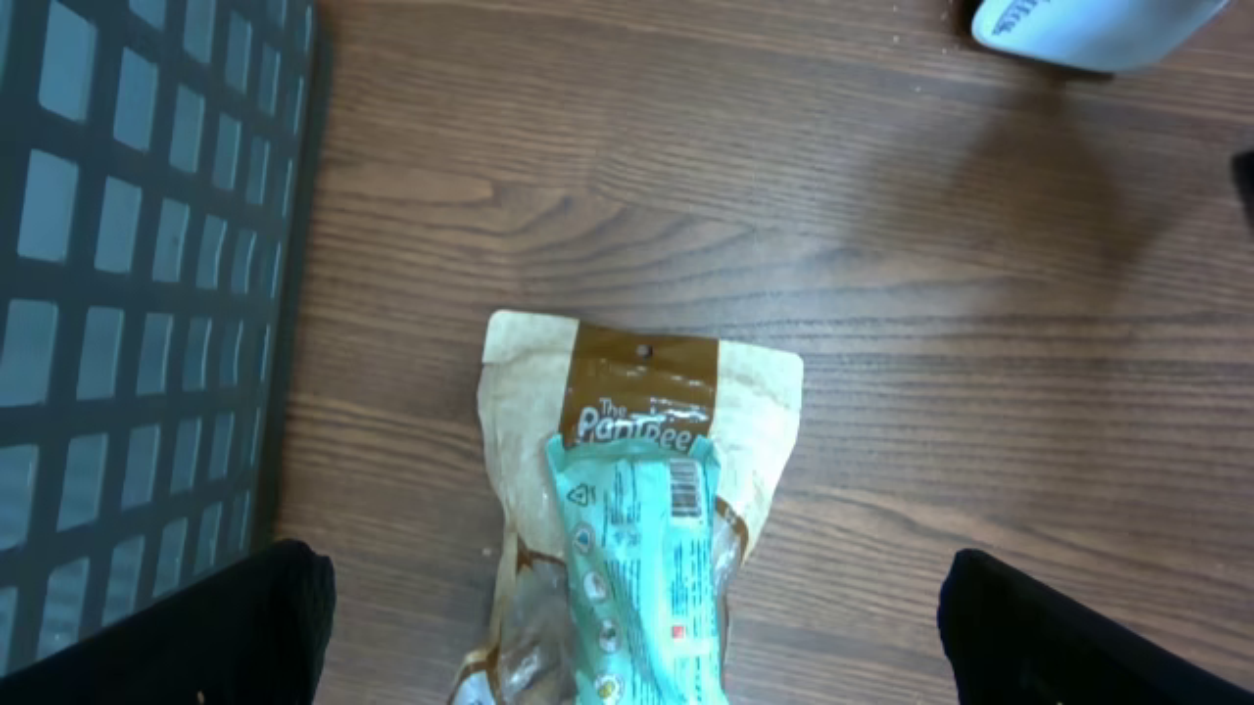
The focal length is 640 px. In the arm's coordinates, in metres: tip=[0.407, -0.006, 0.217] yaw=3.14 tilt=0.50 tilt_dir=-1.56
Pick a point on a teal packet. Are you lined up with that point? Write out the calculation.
Teal packet: pixel (633, 486)
Where the gripper would land: (629, 448)
Offset right in the image ~ 0.002 m
Offset up in the image ~ -0.015 m
Image right, in the arm's axes = (cos(yaw), sin(yaw)) = (cos(3.14), sin(3.14)) = (-1.000, 0.002)
Image up, in the arm's axes = (-sin(yaw), cos(yaw)) = (-0.002, -1.000)
Move = offset right * image right + offset up * image up = 0.002 * (-1.000, 0.002) + (-0.015) * (-0.002, -1.000) = (-0.002, 0.015) m
New position = tip + move = (0.407, -0.006) + (-0.002, 0.015) = (0.405, 0.009) m
Distance to move = sqrt((-0.002)**2 + 0.015**2) = 0.015 m
Lined up (within 0.02 m)? 0.015 < 0.02, so yes
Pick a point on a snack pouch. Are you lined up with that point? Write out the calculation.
Snack pouch: pixel (651, 402)
Where the gripper would land: (629, 448)
Offset right in the image ~ 0.010 m
Offset up in the image ~ 0.019 m
Image right, in the arm's axes = (cos(yaw), sin(yaw)) = (cos(3.14), sin(3.14)) = (-1.000, 0.002)
Image up, in the arm's axes = (-sin(yaw), cos(yaw)) = (-0.002, -1.000)
Move = offset right * image right + offset up * image up = 0.010 * (-1.000, 0.002) + 0.019 * (-0.002, -1.000) = (-0.010, -0.019) m
New position = tip + move = (0.407, -0.006) + (-0.010, -0.019) = (0.397, -0.025) m
Distance to move = sqrt((-0.010)**2 + (-0.019)**2) = 0.021 m
Lined up (within 0.02 m)? 0.021 >= 0.02, so no
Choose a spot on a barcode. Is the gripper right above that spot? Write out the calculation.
Barcode: pixel (686, 469)
Where the gripper would land: (629, 448)
Offset right in the image ~ 0.025 m
Offset up in the image ~ -0.009 m
Image right, in the arm's axes = (cos(yaw), sin(yaw)) = (cos(3.14), sin(3.14)) = (-1.000, 0.002)
Image up, in the arm's axes = (-sin(yaw), cos(yaw)) = (-0.002, -1.000)
Move = offset right * image right + offset up * image up = 0.025 * (-1.000, 0.002) + (-0.009) * (-0.002, -1.000) = (-0.025, 0.009) m
New position = tip + move = (0.407, -0.006) + (-0.025, 0.009) = (0.382, 0.003) m
Distance to move = sqrt((-0.025)**2 + 0.009**2) = 0.027 m
Lined up (within 0.02 m)? 0.027 >= 0.02, so no
